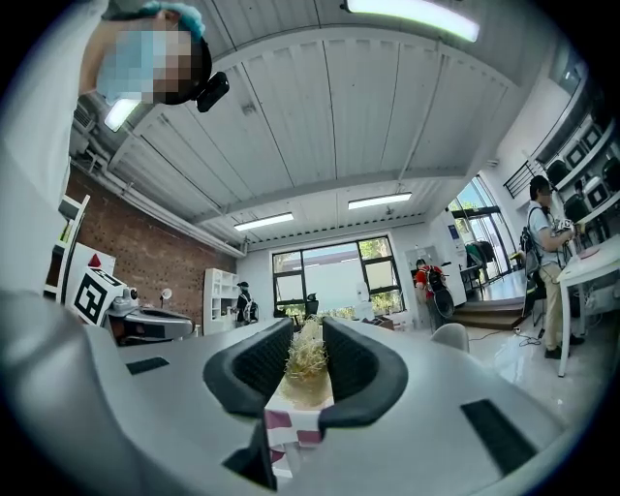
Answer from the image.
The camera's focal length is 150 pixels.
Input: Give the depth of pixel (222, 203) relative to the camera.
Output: 256.0 cm
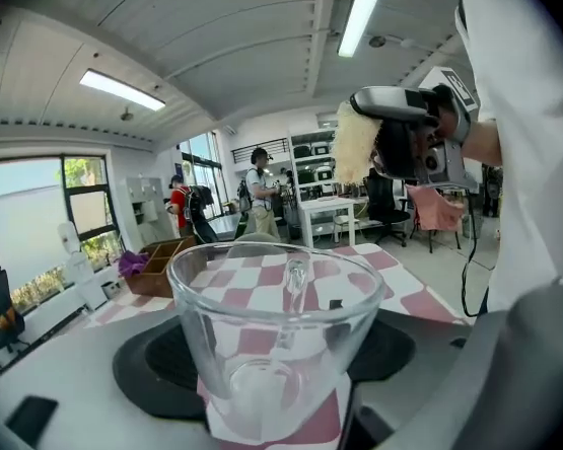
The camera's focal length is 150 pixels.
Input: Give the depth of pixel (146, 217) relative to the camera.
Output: 235.6 cm
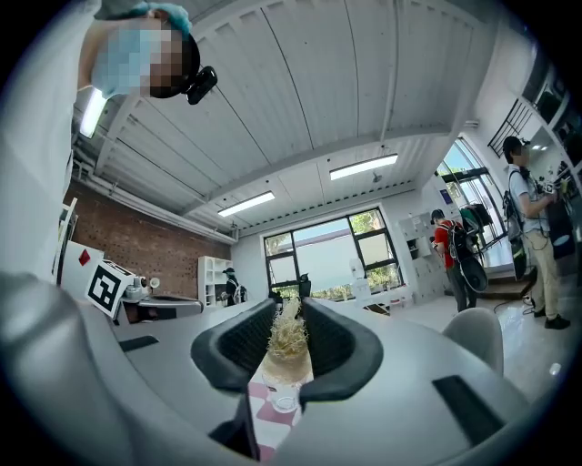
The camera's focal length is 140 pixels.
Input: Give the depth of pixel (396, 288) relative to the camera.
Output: 269.3 cm
